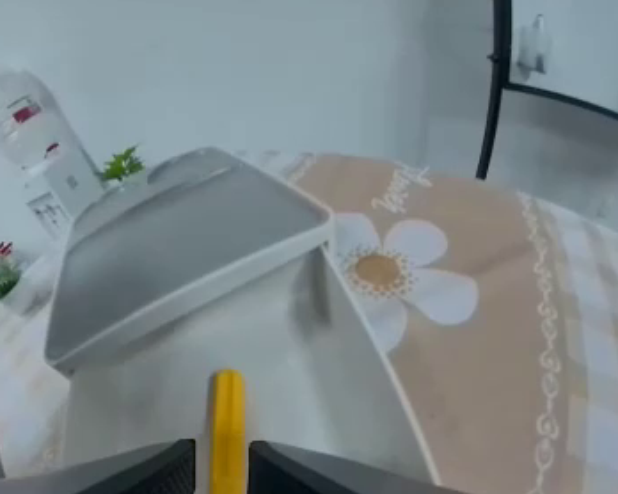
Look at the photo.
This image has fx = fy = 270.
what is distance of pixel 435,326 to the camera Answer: Approximately 20.1 centimetres
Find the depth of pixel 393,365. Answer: Approximately 17.8 centimetres
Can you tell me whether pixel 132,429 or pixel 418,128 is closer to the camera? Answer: Pixel 132,429
